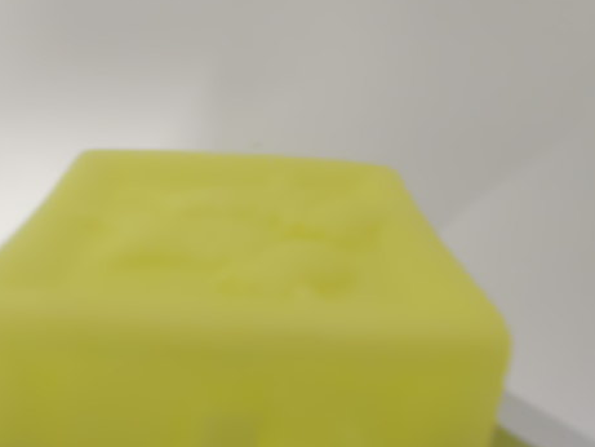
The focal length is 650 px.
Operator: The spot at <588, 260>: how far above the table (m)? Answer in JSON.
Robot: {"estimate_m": 0.000}
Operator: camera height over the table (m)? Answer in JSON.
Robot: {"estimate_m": 0.145}
